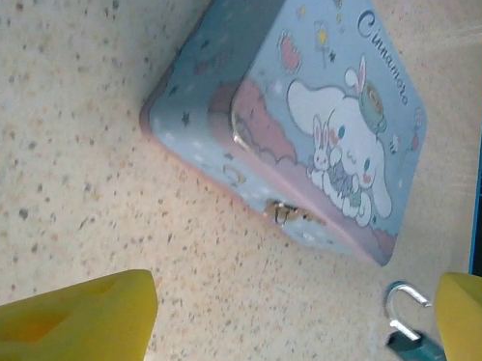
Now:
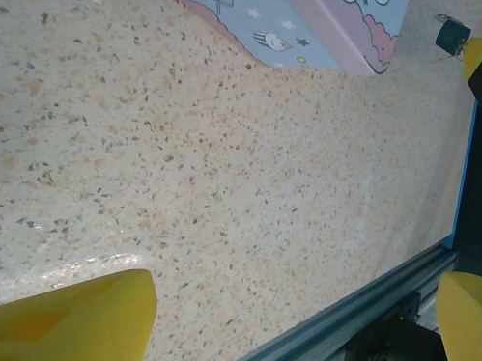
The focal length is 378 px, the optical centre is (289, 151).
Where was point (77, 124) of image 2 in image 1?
[176, 304]
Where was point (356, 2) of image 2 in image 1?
[369, 224]
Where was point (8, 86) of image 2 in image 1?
hidden
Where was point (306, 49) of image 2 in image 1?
[332, 245]
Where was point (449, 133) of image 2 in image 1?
[449, 270]
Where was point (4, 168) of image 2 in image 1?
hidden
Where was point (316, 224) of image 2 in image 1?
out of view
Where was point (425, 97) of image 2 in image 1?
[425, 242]
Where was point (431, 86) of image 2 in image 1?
[429, 231]
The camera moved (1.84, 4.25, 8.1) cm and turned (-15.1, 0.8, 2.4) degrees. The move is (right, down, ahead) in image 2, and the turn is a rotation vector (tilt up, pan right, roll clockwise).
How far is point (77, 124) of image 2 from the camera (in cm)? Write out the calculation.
Same point in image 1: (176, 304)
Lens distortion: small
Corrected for the turn = (176, 304) rotated by (15.1, -0.8, -2.4) degrees = (182, 202)
Disparity in x = 182 - 77 = 105 px
Pixels from centre = 182 - 289 = -107 px
Depth = (focal length * move right - pixels from centre * move ahead) / disparity = (378 * 1.84 - (-107) * 8.1) / 105 = (695.52 - (-866.7)) / 105 = 1562.22 / 105 = 14.9 cm
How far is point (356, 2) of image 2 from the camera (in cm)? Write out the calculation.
Same point in image 1: (369, 224)
Lens distortion: small
Corrected for the turn = (369, 224) rotated by (15.1, -0.8, -2.4) degrees = (363, 120)
Disparity in y = 120 - 2 = 118 px
Pixels from centre = 120 - 151 = -31 px
Depth = (focal length * move down - pixels from centre * move ahead) / disparity = (378 * 4.25 - (-31) * 8.1) / 118 = (1606.5 - (-251.1)) / 118 = 1857.6 / 118 = 15.7 cm
